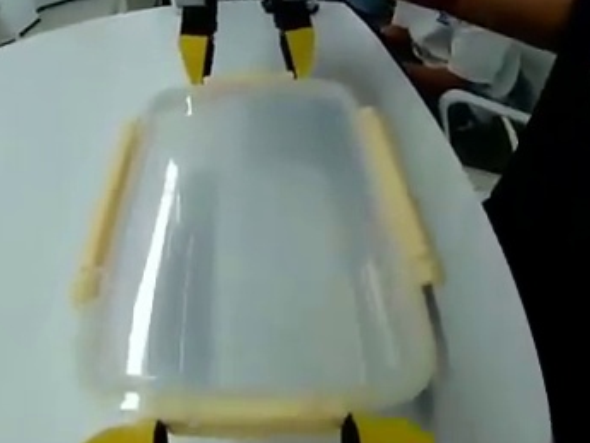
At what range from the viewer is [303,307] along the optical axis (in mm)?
211

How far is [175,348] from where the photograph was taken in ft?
0.615

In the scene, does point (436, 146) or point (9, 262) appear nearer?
point (9, 262)

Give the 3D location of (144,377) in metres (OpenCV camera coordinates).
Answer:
(-0.082, 0.086, 0.174)

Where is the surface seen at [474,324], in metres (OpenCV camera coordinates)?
(0.120, 0.064, 0.210)

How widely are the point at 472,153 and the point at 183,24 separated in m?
0.873

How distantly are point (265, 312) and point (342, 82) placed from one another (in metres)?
0.285

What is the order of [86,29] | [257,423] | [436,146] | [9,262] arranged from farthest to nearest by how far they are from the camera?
[86,29] → [436,146] → [9,262] → [257,423]

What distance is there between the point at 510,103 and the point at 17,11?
437.8cm

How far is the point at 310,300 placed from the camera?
0.704 ft

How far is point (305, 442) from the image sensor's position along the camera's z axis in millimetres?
161

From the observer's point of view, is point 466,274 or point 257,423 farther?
point 466,274

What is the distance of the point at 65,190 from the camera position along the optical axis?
0.261m

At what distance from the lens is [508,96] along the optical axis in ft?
2.644

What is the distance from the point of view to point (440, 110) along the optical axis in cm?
79.7

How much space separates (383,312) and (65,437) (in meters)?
0.203

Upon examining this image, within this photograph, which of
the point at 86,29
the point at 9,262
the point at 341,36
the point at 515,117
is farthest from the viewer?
the point at 515,117

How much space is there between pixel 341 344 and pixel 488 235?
154 millimetres

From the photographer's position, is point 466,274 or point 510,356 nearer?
point 510,356

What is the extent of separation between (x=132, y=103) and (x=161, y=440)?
0.350m

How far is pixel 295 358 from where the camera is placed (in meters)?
0.190

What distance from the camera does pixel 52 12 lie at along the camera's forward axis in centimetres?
307.9

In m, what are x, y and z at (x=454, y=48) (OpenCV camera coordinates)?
(0.398, -0.426, 0.755)
